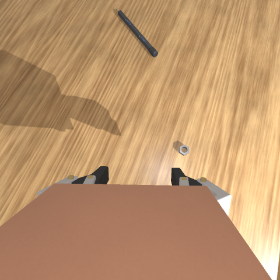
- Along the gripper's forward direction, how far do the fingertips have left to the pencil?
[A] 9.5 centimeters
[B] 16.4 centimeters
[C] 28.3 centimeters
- B
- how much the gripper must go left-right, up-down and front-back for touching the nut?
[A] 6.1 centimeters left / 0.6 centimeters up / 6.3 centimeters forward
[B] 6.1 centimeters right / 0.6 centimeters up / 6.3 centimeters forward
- B
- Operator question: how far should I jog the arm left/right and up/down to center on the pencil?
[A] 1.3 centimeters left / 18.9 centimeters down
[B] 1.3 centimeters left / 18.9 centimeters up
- B
